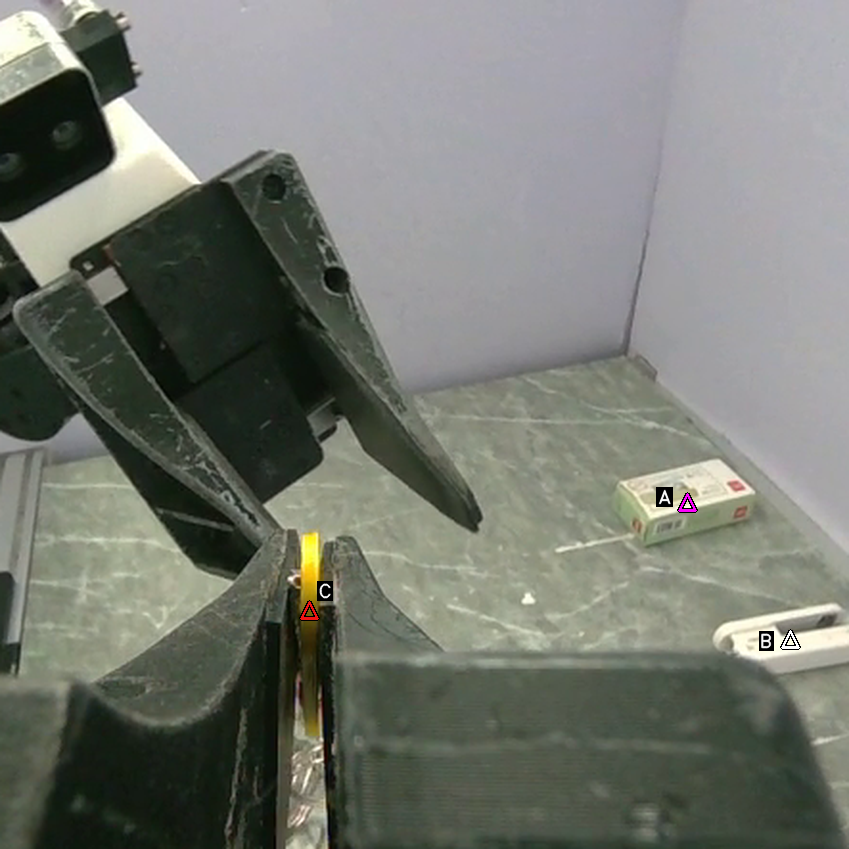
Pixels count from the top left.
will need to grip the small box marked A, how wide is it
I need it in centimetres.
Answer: Approximately 6.2 centimeters
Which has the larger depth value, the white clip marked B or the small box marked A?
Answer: The small box
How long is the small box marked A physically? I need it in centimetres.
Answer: Approximately 11.9 centimeters
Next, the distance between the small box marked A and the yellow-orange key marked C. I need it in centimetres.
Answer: Approximately 65.8 centimeters
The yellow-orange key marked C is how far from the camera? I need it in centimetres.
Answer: Approximately 9.9 centimeters
